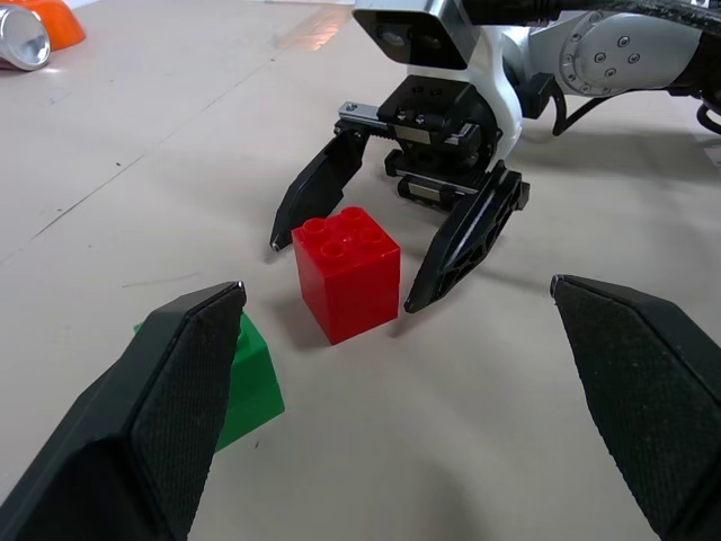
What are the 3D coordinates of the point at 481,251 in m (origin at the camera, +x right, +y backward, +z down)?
(0.051, -0.189, -0.008)

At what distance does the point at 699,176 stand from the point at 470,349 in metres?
0.208

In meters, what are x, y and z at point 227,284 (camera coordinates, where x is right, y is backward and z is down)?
(-0.029, -0.097, 0.003)

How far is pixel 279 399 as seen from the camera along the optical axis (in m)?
0.152

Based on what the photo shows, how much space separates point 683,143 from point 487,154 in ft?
0.598

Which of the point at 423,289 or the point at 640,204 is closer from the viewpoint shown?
the point at 423,289

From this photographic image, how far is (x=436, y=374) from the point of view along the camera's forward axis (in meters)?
0.166

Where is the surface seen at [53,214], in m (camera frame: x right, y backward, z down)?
(-0.177, -0.253, -0.033)

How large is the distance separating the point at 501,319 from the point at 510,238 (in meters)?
0.057

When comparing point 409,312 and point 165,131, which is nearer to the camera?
point 409,312

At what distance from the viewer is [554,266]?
0.680 ft

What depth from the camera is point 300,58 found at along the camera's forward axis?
0.450m

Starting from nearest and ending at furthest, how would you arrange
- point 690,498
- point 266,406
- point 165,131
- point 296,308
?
point 690,498
point 266,406
point 296,308
point 165,131

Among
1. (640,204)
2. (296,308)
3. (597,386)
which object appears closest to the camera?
(597,386)

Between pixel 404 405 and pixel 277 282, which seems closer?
pixel 404 405

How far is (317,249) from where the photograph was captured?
0.164m

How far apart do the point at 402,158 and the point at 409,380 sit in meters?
0.120

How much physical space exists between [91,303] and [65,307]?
11mm

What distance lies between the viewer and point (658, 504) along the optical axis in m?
0.067

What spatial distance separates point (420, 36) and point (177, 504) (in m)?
0.174

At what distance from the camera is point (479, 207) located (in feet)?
0.599

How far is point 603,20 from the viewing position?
0.219 metres

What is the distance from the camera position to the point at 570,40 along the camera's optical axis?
0.229 meters
